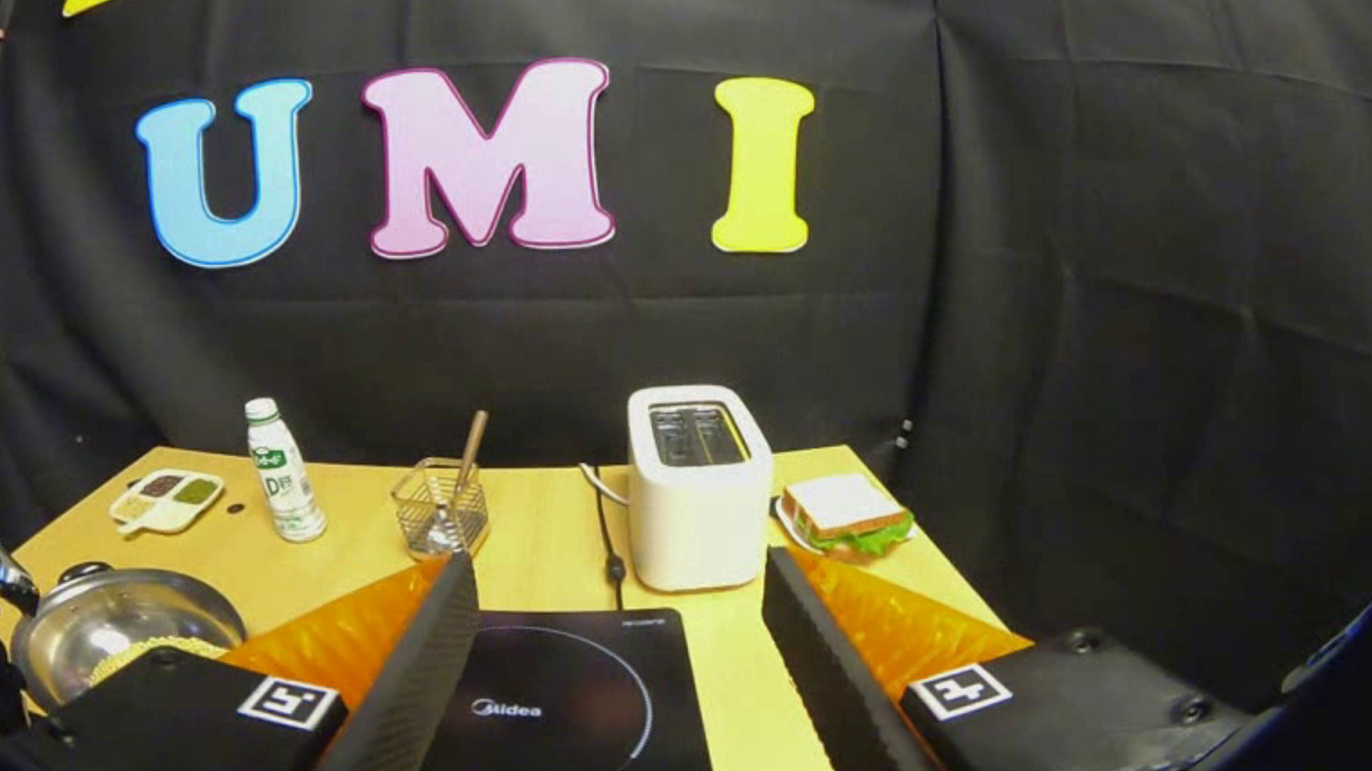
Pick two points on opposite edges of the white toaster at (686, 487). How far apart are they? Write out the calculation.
Actual span ≈ 12.6 cm
Edges: (628, 489), (769, 486)
Span in pixels = √((769 − 628)² + (489 − 486)²) = 141 px
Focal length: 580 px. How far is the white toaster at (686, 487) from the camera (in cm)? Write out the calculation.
Distance from the camera = focal length × actual span ÷ span in pixels = 580 × 12.6 ÷ 141 = 51.8 cm
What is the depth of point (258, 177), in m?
0.75
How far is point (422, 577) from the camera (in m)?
0.12
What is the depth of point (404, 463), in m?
0.93
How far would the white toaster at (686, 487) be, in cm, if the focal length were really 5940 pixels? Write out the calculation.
Distance from the camera = focal length × actual span ÷ span in pixels = 5940 × 12.6 ÷ 141 = 530.8 cm
